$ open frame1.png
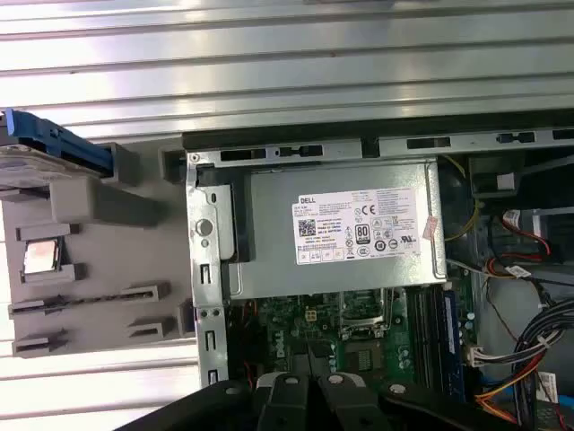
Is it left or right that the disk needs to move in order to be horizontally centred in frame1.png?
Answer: Right
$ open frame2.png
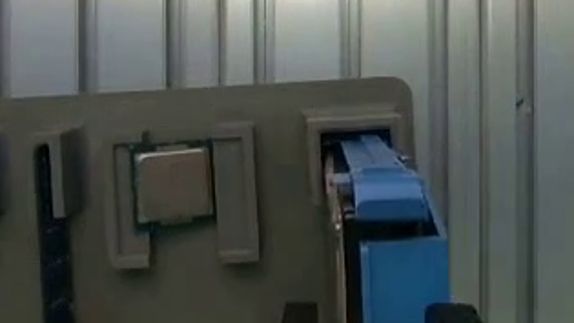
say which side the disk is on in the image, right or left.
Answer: Right
